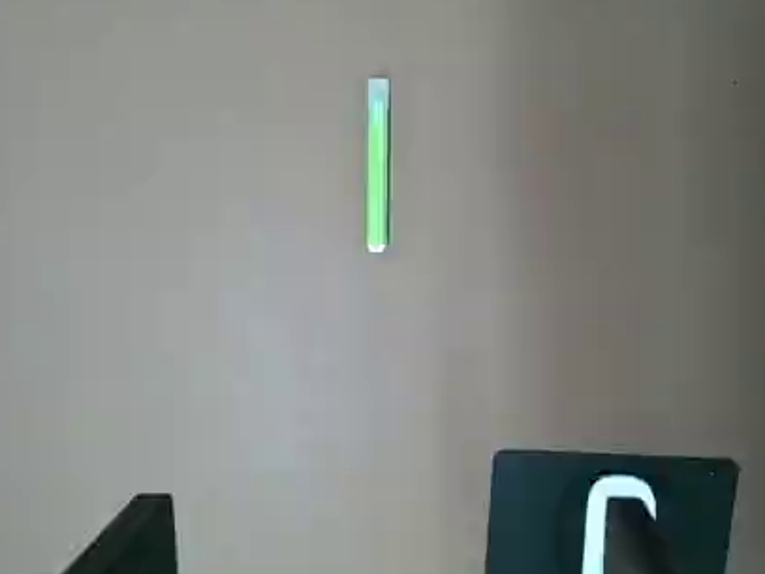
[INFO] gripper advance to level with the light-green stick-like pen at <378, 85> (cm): 42.3
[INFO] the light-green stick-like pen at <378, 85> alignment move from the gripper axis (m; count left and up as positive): [+0.041, +0.139]
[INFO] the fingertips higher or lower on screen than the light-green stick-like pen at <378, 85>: lower
